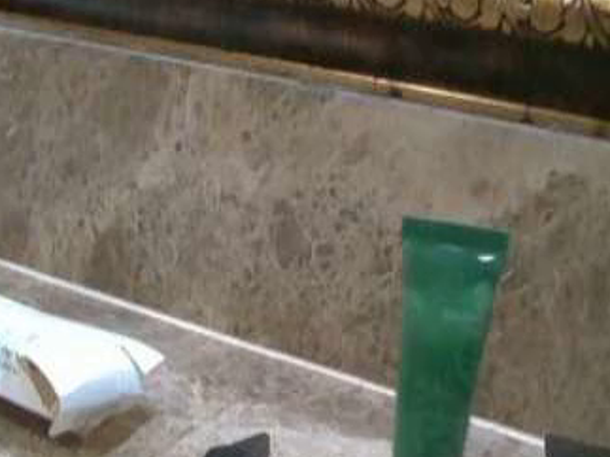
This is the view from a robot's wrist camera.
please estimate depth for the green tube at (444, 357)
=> About 8.2 inches from the camera.
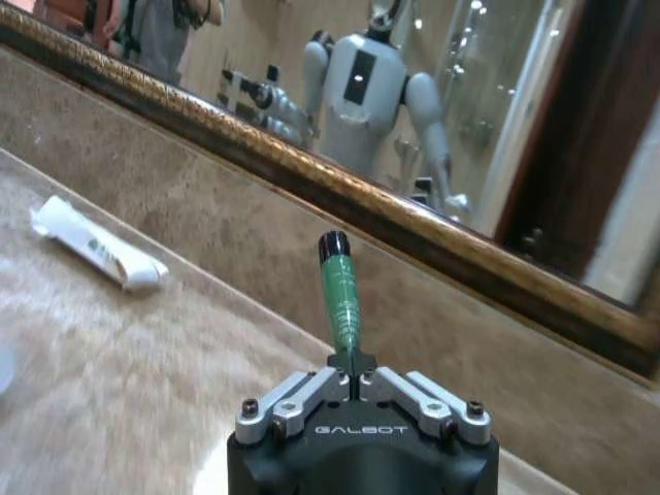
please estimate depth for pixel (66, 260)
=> About 15.5 inches from the camera.
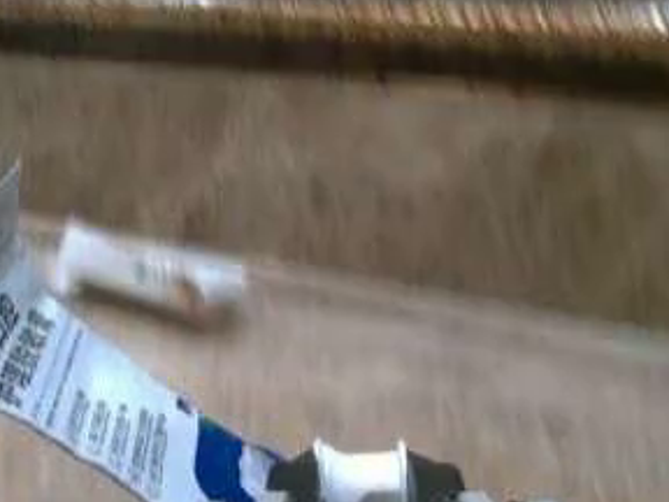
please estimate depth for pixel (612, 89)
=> About 20.6 inches from the camera.
